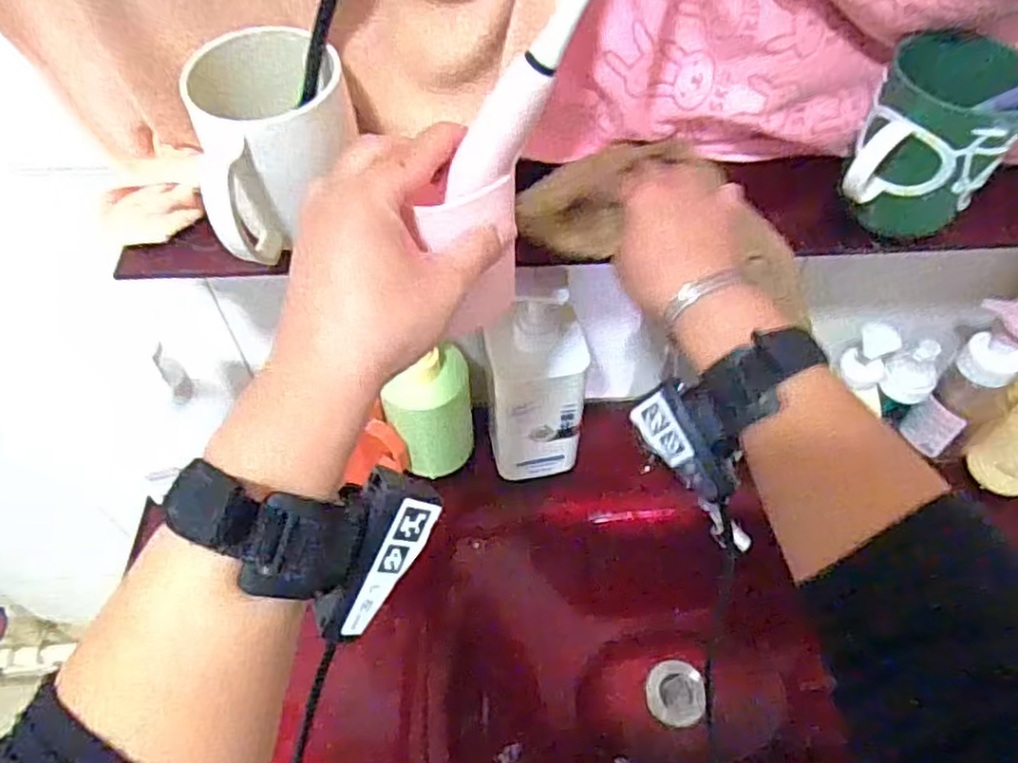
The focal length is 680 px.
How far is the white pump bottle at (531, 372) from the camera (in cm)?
58.9
